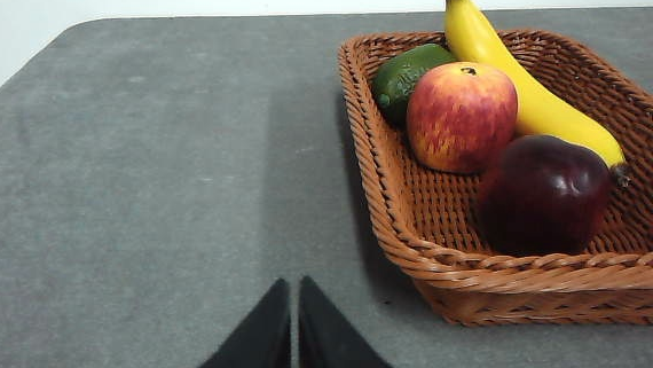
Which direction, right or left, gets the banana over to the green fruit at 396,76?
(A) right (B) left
(B)
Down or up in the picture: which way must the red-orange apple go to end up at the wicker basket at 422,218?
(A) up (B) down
(B)
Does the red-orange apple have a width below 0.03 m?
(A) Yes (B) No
(B)
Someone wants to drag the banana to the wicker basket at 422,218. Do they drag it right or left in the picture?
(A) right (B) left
(B)
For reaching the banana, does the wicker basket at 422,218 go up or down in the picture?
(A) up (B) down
(A)
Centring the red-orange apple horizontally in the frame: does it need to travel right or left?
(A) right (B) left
(B)
